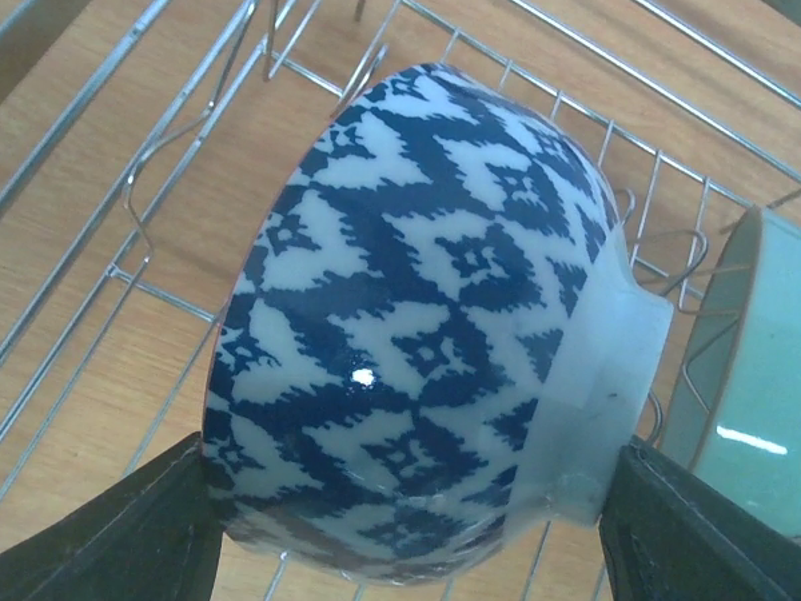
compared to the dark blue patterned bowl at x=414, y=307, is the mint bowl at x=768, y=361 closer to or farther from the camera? farther
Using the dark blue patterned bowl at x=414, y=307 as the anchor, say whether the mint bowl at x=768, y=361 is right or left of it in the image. right
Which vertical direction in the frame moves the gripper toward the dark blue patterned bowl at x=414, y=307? up
